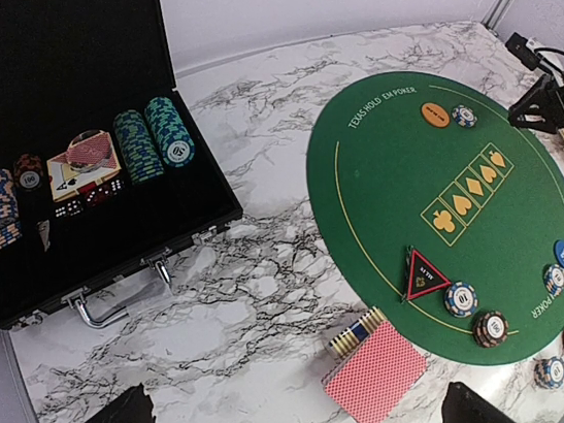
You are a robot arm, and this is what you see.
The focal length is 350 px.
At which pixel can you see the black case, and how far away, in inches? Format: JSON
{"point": [111, 273], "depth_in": 12.5}
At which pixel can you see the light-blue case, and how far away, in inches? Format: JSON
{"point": null, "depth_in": null}
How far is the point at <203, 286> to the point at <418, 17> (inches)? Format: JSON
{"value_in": 27.6}
